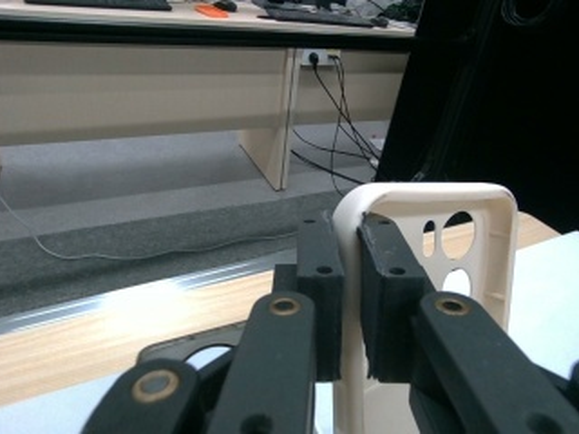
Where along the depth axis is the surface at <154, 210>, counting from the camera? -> ~1.66 meters
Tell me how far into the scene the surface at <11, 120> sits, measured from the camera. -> ~1.32 meters
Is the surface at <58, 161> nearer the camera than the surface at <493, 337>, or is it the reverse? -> the surface at <493, 337>
